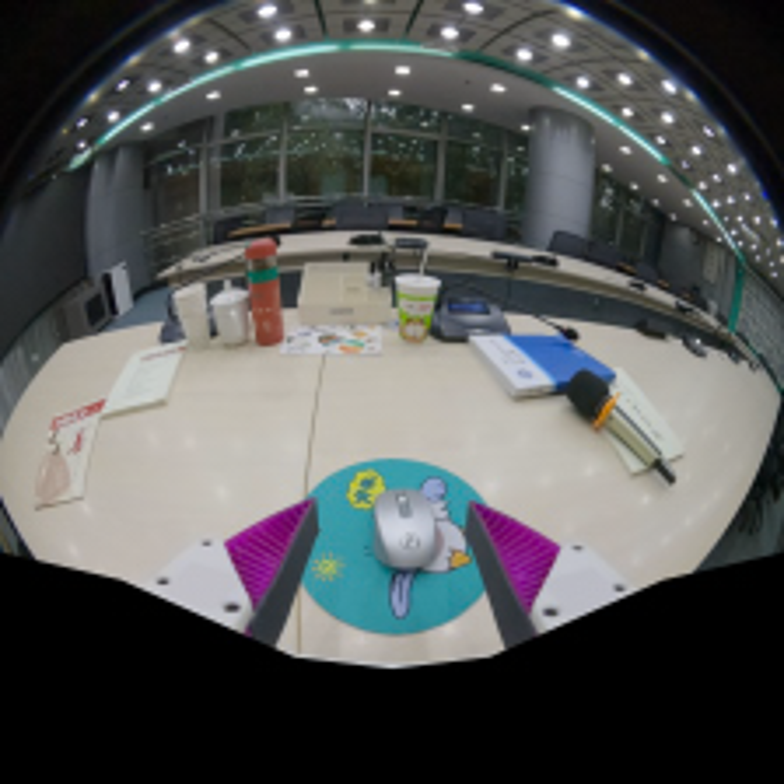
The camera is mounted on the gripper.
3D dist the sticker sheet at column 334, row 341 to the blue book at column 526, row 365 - 39.8 centimeters
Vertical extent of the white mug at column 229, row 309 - 11.5 centimeters
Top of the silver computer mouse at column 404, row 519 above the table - 4.0 centimeters
